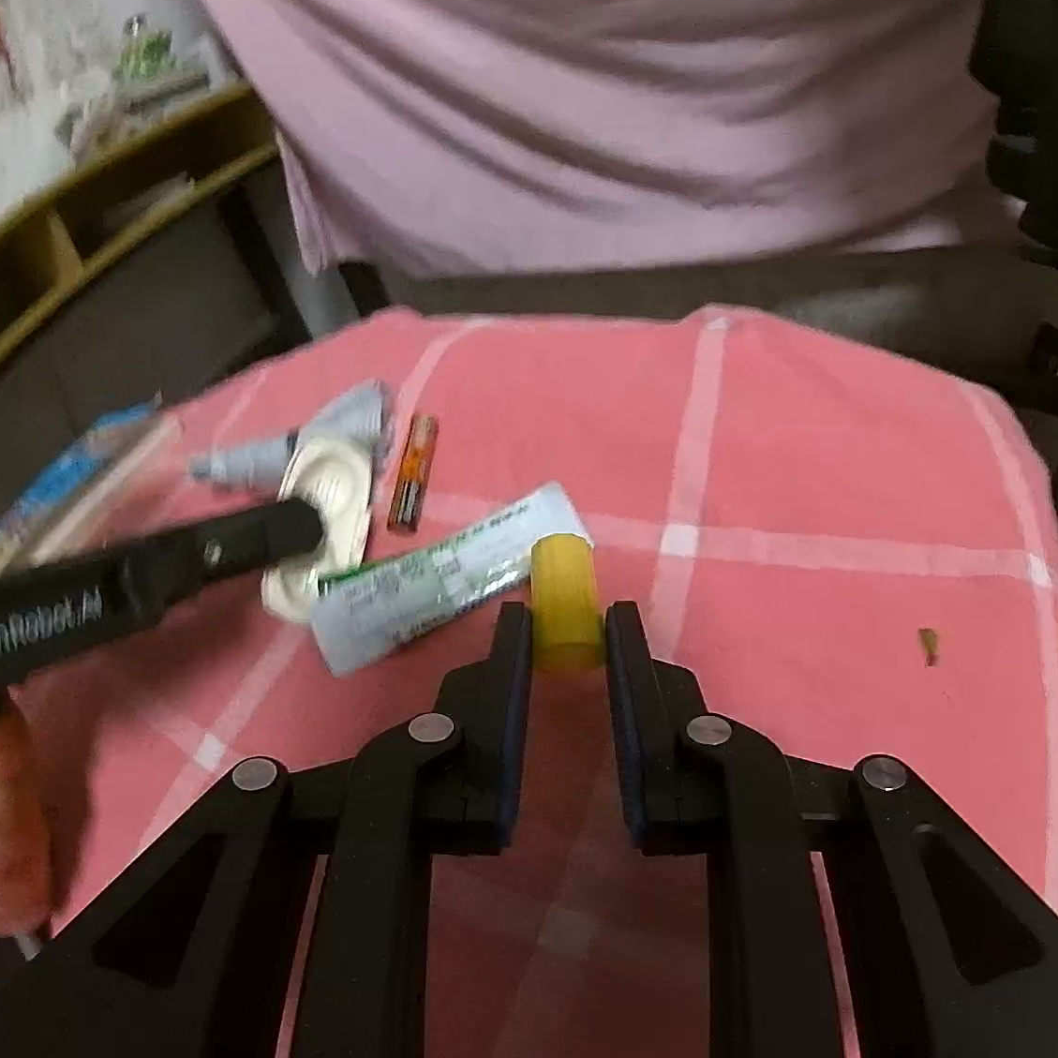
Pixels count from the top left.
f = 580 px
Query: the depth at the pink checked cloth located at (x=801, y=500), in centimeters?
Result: About 14.9 centimeters.
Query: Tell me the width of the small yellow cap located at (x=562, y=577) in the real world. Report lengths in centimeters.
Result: 1.4 centimeters or so.
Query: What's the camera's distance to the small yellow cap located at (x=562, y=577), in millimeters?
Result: About 124 millimeters from the camera.
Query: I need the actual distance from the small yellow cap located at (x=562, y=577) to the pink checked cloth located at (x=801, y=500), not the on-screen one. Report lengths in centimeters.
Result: ~7.2 centimeters
